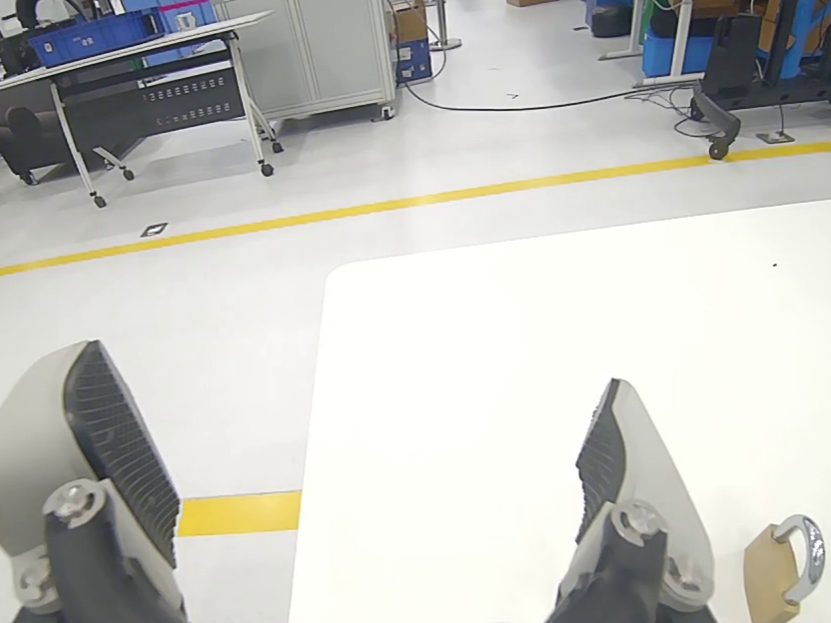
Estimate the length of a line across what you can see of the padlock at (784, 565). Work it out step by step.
True size ≈ 4.5 cm
Edges: (782, 522), (787, 621)
Apparent size = √((787 − 782)² + (621 − 522)²) = 99 px
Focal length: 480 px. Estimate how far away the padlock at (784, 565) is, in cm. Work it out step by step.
Distance from the camera = focal length × true size ÷ apparent size = 480 × 4.5 ÷ 99 = 21.8 cm
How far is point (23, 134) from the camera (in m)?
3.192
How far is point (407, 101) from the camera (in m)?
3.294
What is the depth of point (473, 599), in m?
0.268
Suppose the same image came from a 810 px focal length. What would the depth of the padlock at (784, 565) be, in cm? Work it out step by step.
Distance from the camera = focal length × true size ÷ apparent size = 810 × 4.5 ÷ 99 = 36.8 cm
